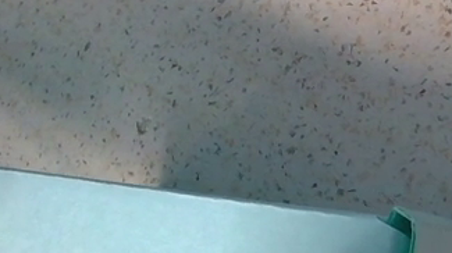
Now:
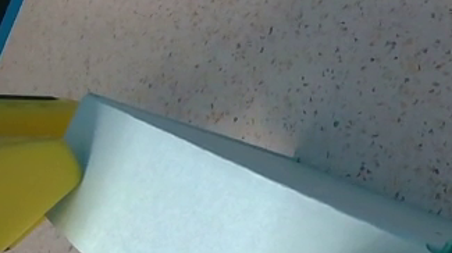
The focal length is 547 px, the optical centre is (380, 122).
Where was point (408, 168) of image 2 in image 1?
[418, 5]
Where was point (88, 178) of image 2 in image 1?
moved
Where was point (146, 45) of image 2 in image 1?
out of view
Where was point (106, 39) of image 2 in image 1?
out of view
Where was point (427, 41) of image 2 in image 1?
out of view
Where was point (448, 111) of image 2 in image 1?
out of view
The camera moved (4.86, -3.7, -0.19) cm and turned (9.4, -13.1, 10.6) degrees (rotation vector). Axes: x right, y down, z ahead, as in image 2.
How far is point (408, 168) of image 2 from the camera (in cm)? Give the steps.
In image 1: (418, 5)
Lens distortion: small
Without the rotation = (418, 5) rotated by (-9.4, 13.1, -10.6) degrees = (530, 77)
Disparity in x = 530 - 408 = 122 px
Pixels from centre = 530 - 380 = 150 px
Depth = (focal length * move right - pixels from centre * move ahead) / disparity = (547 * 4.86 - 150 * (-0.19)) / 122 = (2658.42 - (-28.5)) / 122 = 2686.92 / 122 = 22.0 cm
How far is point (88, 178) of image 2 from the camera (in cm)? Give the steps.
In image 1: it moved, so can't triangulate
Depth by eye: about 16.2 cm
